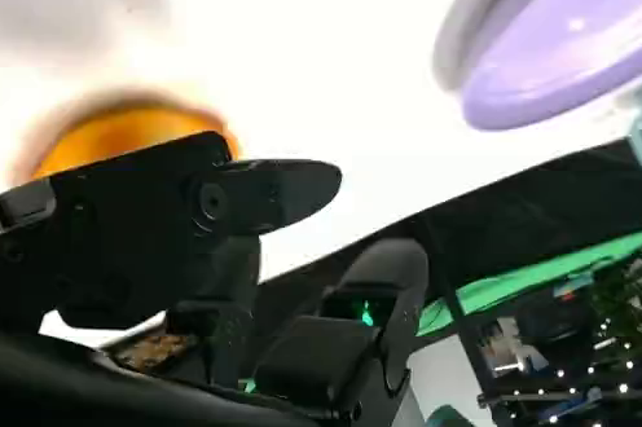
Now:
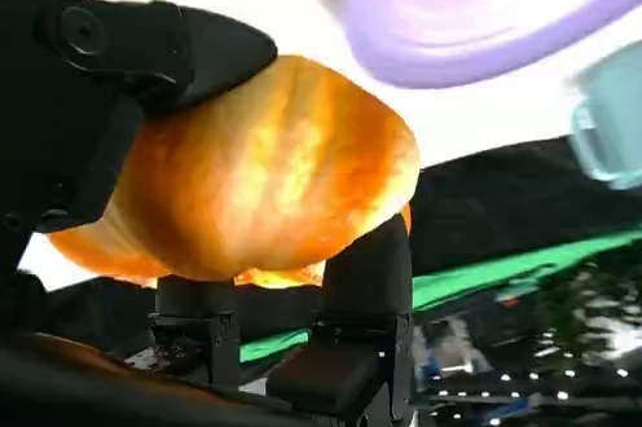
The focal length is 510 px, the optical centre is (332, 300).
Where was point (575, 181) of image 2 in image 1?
[630, 174]
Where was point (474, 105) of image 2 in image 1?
[542, 127]
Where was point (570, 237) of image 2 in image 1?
[627, 229]
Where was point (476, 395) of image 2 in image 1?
[533, 393]
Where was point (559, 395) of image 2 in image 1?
[621, 388]
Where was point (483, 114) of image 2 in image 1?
[549, 133]
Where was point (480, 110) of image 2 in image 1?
[547, 130]
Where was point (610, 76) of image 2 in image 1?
out of view
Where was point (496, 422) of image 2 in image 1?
[555, 420]
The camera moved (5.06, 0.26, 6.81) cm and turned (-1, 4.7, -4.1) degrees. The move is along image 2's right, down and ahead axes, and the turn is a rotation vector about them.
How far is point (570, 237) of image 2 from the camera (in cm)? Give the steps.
Same point in image 1: (627, 229)
Lens distortion: small
Corrected for the turn = (627, 229) rotated by (1, -4.7, 4.1) degrees = (579, 242)
Parallax in x = 579 - 570 = 9 px, too small to triangulate
Depth by eye: about 89.8 cm
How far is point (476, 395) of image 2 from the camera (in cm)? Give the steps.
Same point in image 1: (533, 393)
Lens distortion: small
Corrected for the turn = (533, 393) rotated by (1, -4.7, 4.1) degrees = (479, 394)
Parallax in x = 479 - 476 = 3 px, too small to triangulate
Depth by eye: about 563.9 cm
